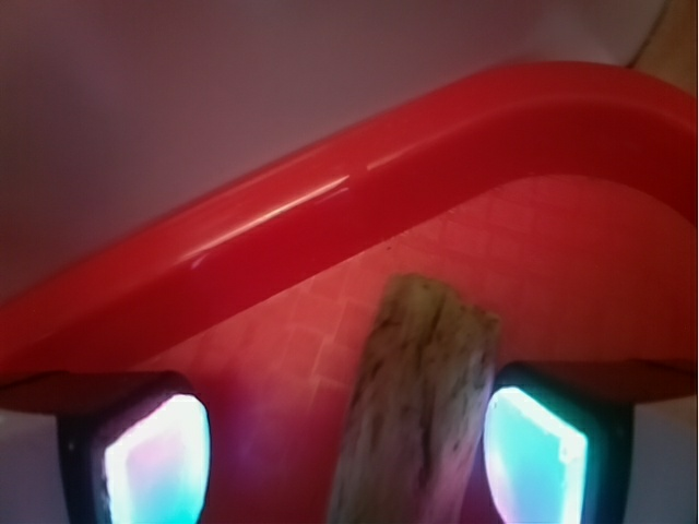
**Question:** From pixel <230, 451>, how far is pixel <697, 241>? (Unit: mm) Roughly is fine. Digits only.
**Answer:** 124

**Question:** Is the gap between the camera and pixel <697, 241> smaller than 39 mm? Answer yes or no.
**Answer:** no

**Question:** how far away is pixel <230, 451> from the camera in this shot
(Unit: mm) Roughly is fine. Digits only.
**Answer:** 80

